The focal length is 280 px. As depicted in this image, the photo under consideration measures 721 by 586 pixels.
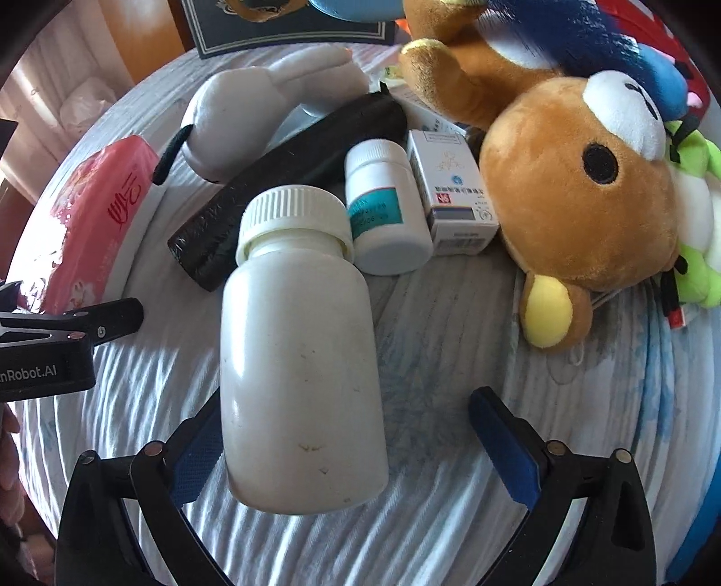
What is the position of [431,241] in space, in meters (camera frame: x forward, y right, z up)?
(0.104, 0.030, 0.025)

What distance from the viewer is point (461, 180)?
0.110 m

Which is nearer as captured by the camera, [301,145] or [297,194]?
[297,194]

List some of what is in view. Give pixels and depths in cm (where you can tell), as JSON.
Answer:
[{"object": "white plush", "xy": [234, 126], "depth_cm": 10.5}, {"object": "teal label", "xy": [387, 208], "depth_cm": 10.1}, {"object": "brown bear plush", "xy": [581, 189]}, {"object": "medicine box", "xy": [454, 194], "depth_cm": 10.7}, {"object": "green plush", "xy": [693, 217]}, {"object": "black roll", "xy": [255, 182], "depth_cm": 10.9}]

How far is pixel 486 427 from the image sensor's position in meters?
0.087

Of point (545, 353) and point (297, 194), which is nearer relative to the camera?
point (297, 194)

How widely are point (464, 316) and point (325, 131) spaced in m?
0.112

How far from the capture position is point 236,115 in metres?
0.100

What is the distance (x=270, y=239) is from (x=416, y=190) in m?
0.067

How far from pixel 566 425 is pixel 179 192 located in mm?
262

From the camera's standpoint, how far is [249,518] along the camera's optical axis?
0.288ft

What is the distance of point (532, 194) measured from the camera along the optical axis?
86 millimetres

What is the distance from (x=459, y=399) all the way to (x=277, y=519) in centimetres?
9.4

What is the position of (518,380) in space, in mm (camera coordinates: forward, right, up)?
(107, 75, -34)

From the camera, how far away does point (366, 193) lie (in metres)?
0.105

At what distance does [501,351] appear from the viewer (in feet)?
0.365

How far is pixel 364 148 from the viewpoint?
11.4 centimetres
